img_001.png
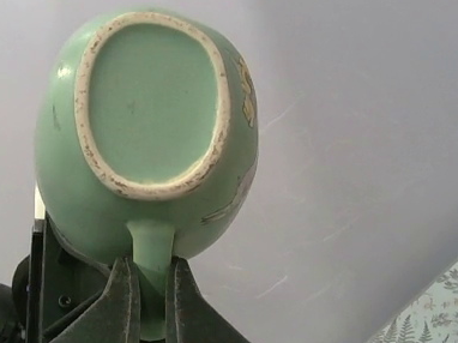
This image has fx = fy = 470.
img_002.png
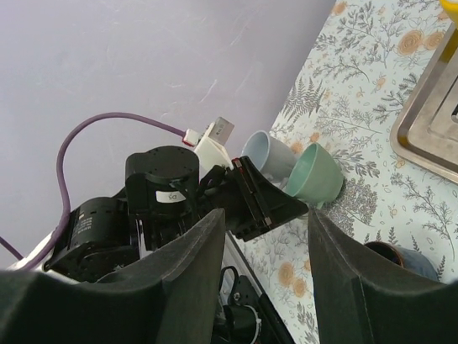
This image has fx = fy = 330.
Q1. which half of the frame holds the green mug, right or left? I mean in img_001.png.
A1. left

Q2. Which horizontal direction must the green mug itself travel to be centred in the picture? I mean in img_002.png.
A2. left

